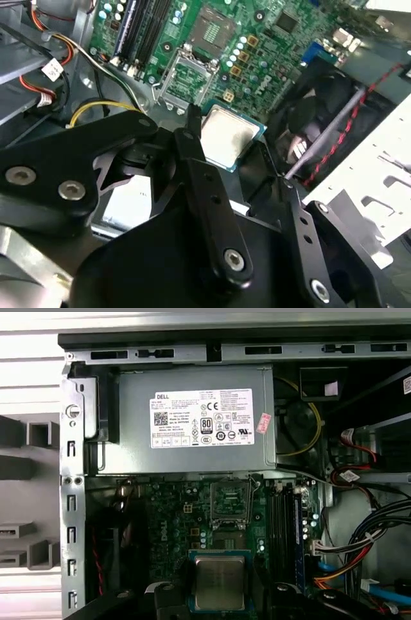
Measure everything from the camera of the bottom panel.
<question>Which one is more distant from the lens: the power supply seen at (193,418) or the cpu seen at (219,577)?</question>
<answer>power supply</answer>
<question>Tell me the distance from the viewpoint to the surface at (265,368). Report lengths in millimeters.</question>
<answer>192</answer>
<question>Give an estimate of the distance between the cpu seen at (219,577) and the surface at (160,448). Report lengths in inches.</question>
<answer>3.9</answer>
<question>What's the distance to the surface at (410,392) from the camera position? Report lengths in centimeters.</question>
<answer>20.1</answer>
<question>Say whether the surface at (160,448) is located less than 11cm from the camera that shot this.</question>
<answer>No</answer>
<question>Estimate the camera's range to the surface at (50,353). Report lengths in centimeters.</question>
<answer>35.7</answer>
